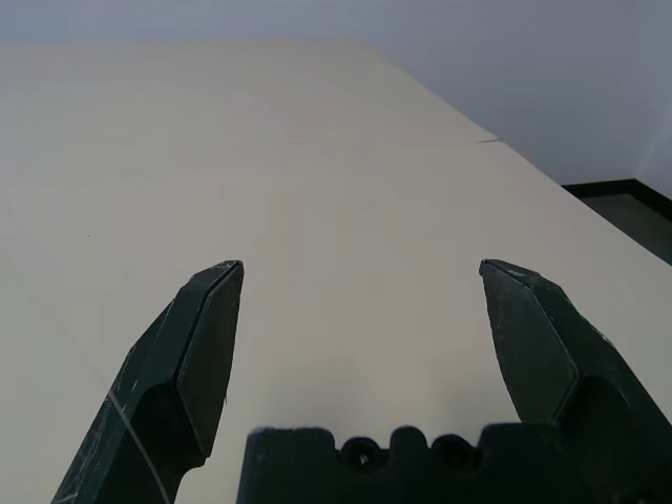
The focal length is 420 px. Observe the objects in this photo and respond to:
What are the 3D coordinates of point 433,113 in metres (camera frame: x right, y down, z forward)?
(0.128, -0.169, 0.508)

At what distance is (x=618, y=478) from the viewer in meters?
0.07

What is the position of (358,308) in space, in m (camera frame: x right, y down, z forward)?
(0.017, 0.032, 0.236)

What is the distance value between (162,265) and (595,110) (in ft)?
4.48

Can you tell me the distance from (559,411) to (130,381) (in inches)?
3.15

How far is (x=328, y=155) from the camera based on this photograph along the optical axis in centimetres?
40.3

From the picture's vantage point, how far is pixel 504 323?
10.4 centimetres

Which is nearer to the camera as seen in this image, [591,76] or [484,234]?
[484,234]

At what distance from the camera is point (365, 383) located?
195 millimetres

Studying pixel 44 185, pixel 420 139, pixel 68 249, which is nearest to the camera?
pixel 68 249

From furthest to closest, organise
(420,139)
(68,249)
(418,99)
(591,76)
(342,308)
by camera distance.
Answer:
(591,76)
(418,99)
(420,139)
(68,249)
(342,308)

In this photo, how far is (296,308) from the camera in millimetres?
235

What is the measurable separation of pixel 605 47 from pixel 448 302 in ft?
3.99

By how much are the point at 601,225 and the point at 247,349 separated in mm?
277

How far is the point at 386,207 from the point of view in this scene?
0.33m

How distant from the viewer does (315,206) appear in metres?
0.33

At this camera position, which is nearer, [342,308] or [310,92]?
[342,308]

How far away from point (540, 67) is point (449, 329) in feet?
3.64

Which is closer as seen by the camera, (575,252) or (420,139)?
(575,252)

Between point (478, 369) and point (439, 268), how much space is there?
0.08 metres

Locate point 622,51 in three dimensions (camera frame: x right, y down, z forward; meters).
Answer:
(0.790, -0.537, 1.106)

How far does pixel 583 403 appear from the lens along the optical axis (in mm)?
76

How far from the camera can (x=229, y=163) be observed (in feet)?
1.26
